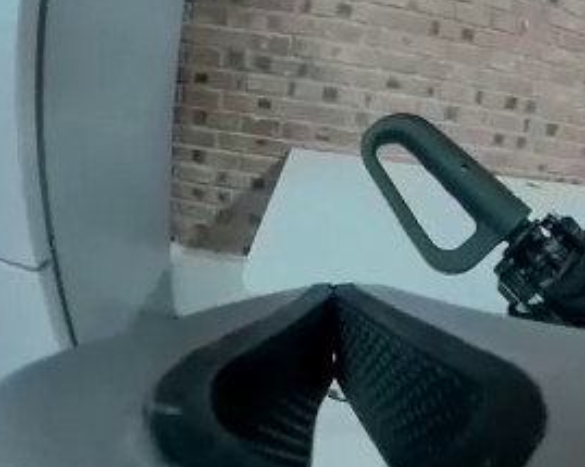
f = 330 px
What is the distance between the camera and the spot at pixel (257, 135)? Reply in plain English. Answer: The estimated depth of the spot at pixel (257, 135) from the camera is 89.7 cm.
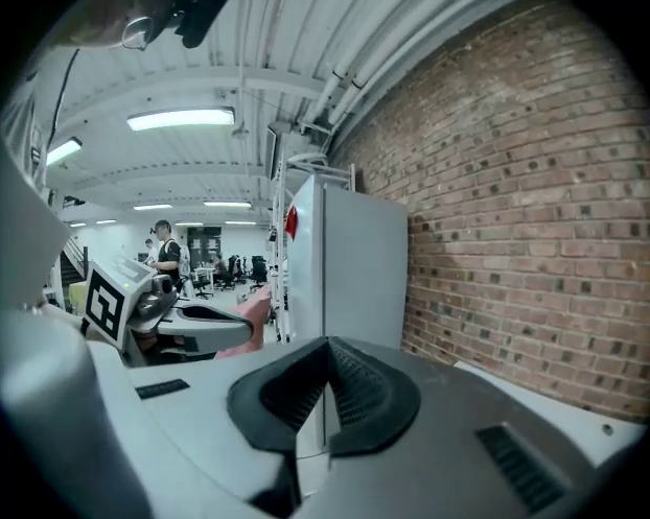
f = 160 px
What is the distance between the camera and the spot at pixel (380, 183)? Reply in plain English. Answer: The estimated depth of the spot at pixel (380, 183) from the camera is 104.1 cm.
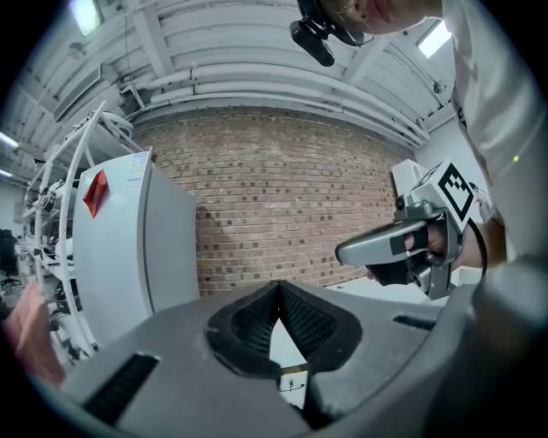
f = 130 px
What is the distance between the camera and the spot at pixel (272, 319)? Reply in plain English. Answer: The estimated depth of the spot at pixel (272, 319) from the camera is 9.4 cm.
